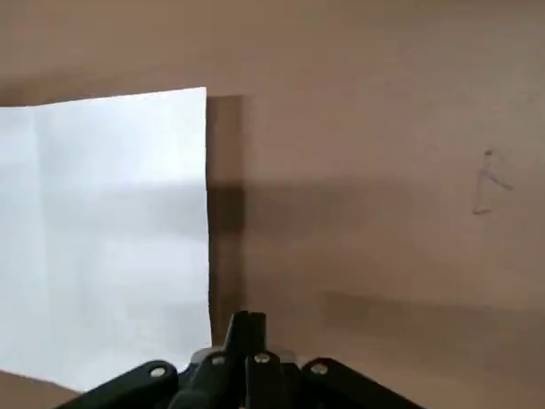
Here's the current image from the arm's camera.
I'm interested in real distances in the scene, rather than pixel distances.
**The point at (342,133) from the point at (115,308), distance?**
approx 188 mm

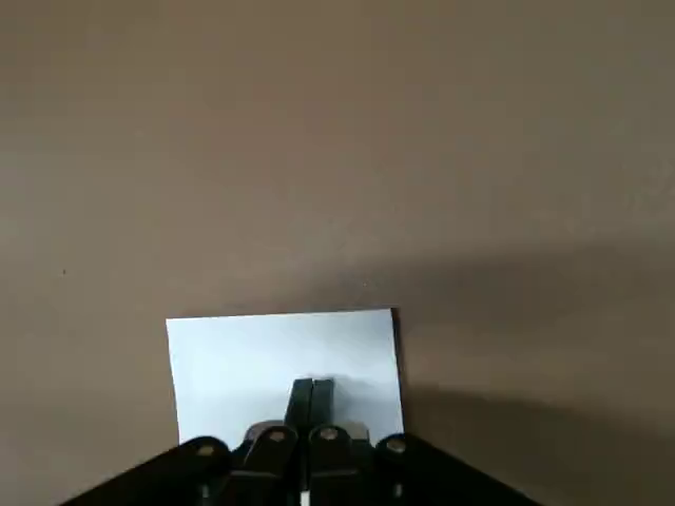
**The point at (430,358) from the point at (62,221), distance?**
approx 288 mm

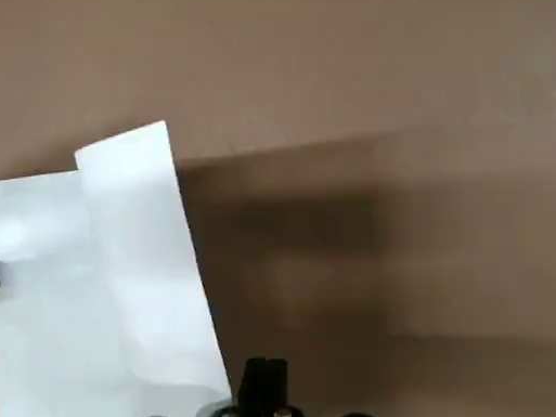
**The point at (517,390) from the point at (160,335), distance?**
approx 141 mm

